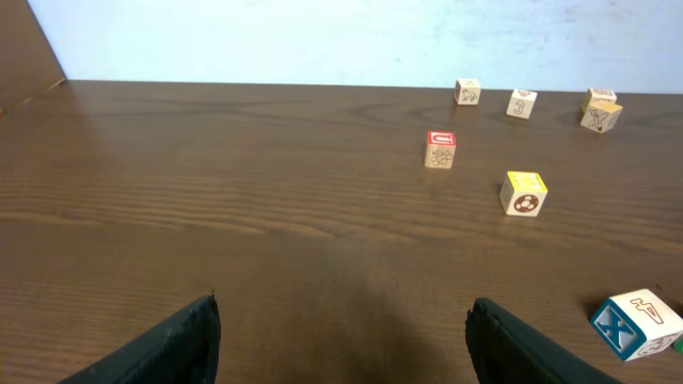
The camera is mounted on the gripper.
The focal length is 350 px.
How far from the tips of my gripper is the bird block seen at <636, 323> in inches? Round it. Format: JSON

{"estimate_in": 8}

